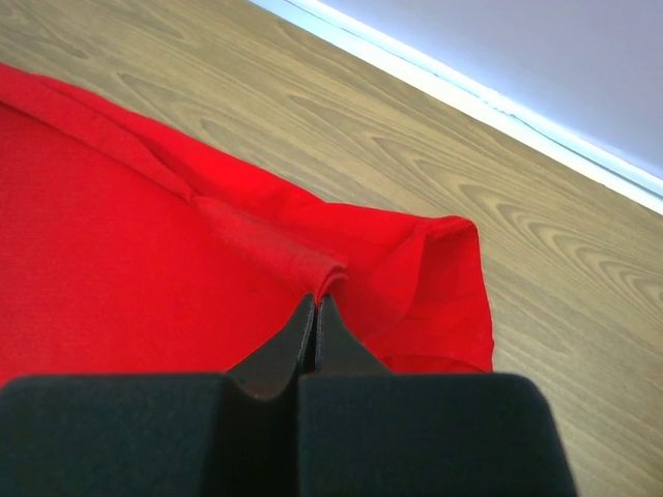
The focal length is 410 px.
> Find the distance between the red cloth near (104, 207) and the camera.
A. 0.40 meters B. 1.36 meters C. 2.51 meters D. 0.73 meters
A
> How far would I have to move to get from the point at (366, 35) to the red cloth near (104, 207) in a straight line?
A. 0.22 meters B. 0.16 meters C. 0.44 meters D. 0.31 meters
D
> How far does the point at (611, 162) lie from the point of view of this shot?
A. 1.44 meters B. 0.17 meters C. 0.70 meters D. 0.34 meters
D
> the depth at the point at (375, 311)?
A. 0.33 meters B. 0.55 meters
A
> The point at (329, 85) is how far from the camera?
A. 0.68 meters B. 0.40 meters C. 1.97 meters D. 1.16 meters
B
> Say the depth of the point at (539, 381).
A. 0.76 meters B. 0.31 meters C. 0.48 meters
B
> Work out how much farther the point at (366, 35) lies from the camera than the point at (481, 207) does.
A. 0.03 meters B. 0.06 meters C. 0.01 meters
B
